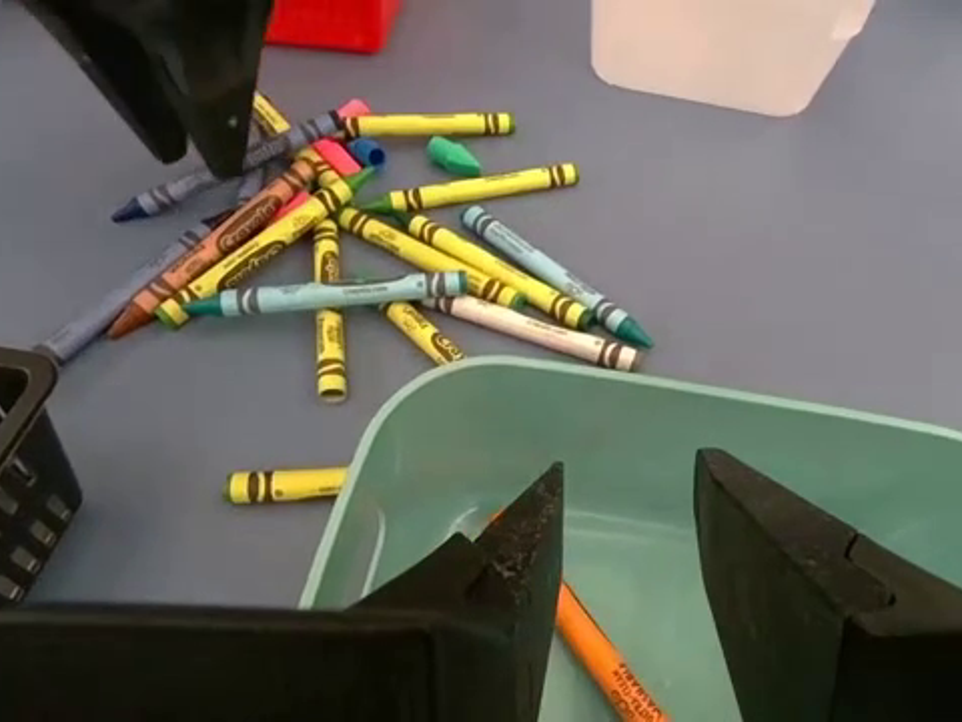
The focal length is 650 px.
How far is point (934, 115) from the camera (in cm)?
33.8
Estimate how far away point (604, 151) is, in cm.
29.3
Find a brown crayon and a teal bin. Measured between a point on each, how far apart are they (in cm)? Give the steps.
Brown crayon: pixel (255, 213), depth ≈ 23.2 cm
Teal bin: pixel (496, 418), depth ≈ 15.9 cm
Difference in the image plane ≈ 11.5 cm
Depth difference = 23.2 - 15.9 = 7.3 cm
Straight-line distance = √(difference in the image plane² + depth difference²) = √(11.5² + 7.3²) = 13.6 cm
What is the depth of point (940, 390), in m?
0.234
